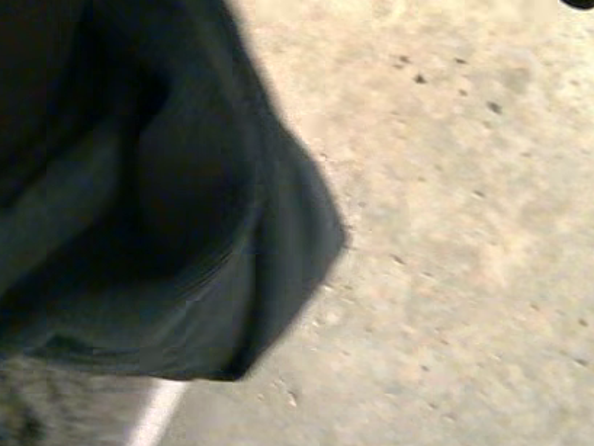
range to pixel (376, 156) (cm)	52.9
range to pixel (556, 83) (cm)	50.5
range to pixel (381, 240) (cm)	54.4
range to pixel (456, 54) (cm)	50.6
range to pixel (539, 0) (cm)	49.2
range to pixel (292, 5) (cm)	50.7
